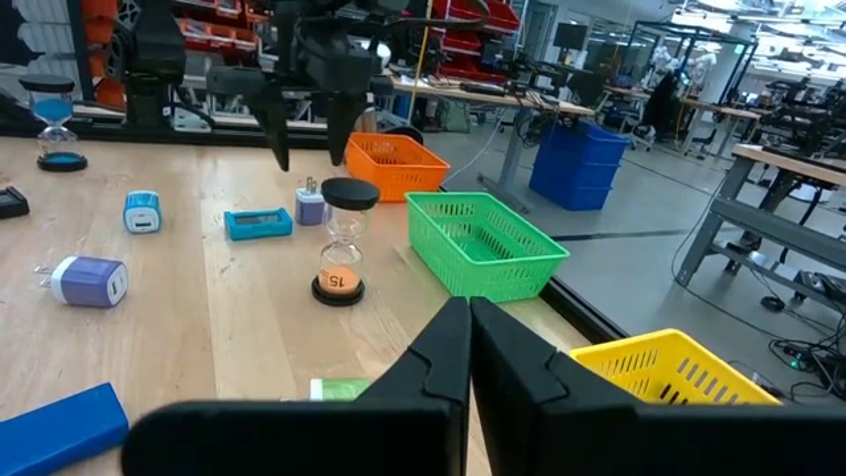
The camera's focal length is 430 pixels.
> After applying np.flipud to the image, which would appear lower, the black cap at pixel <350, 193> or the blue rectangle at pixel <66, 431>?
the black cap
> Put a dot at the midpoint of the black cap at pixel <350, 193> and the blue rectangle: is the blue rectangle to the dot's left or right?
left
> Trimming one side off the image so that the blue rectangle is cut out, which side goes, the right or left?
left
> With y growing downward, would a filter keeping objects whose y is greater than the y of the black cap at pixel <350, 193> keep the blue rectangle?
yes
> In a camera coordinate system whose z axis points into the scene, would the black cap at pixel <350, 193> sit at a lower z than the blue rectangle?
no
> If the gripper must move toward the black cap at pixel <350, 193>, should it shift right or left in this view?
left
